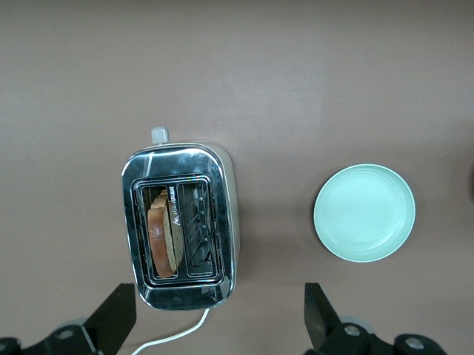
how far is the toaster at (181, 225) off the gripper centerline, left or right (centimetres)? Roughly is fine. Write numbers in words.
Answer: Left: seven centimetres
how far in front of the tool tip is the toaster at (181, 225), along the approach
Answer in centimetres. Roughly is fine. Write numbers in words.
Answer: Twenty-six centimetres
